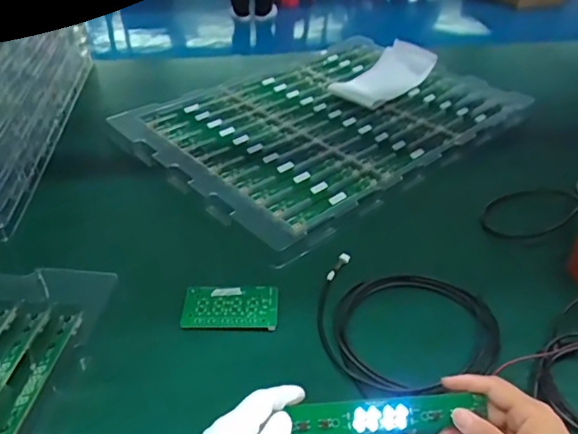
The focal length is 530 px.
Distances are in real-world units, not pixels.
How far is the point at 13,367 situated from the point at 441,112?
0.757 meters

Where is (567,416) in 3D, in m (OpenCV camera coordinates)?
(0.262, 0.187, 0.495)

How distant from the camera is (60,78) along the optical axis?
0.905 m

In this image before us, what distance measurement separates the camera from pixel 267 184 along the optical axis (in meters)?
0.774

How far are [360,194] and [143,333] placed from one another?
13.85 inches

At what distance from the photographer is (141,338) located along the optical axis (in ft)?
1.836

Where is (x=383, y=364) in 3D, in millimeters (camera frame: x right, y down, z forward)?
(96, 150, 537)

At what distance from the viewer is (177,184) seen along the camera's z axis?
0.771 metres

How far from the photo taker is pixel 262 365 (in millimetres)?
552

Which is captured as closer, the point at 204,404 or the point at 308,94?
the point at 204,404

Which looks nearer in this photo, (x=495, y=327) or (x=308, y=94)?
(x=495, y=327)

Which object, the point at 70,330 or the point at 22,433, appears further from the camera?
the point at 70,330

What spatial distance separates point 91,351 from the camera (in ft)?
1.767

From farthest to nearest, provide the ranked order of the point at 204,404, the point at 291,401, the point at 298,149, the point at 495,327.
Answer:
the point at 298,149 > the point at 495,327 > the point at 204,404 > the point at 291,401

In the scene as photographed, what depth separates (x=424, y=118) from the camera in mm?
925

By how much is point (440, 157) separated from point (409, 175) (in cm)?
6.0

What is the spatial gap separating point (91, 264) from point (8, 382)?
0.258 meters

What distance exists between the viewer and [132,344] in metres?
0.551

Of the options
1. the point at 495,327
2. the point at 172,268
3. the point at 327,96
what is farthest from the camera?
the point at 327,96

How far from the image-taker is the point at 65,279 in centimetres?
60.3

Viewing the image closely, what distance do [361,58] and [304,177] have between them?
0.435 metres

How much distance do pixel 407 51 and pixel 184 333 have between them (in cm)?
72.4

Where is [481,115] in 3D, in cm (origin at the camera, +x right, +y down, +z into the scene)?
(33.3, -17.5, 91.2)
